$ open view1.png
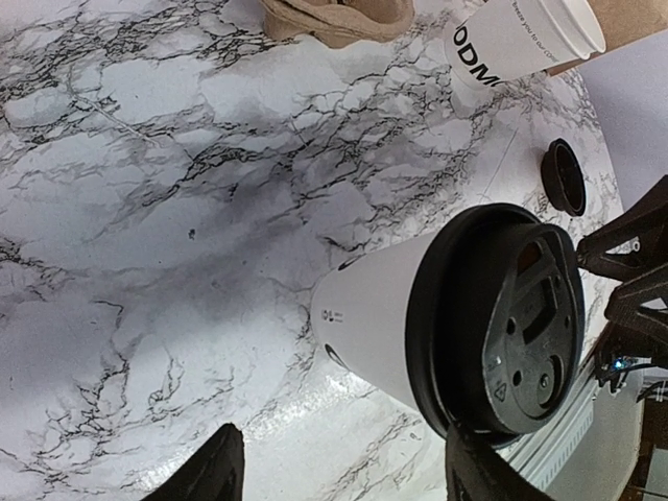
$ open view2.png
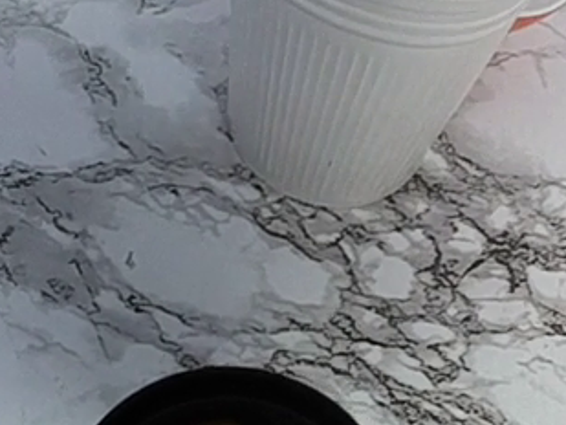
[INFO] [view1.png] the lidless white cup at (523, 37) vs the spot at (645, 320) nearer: the spot at (645, 320)
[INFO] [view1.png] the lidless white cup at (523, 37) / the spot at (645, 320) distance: 21.3 centimeters
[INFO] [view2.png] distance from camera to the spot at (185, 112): 30.9 centimeters
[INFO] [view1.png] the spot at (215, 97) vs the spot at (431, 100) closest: the spot at (215, 97)
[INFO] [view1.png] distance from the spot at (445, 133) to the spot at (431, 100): 2.9 centimeters
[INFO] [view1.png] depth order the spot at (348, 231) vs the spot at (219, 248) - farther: the spot at (348, 231)
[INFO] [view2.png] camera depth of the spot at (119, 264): 27.9 centimeters
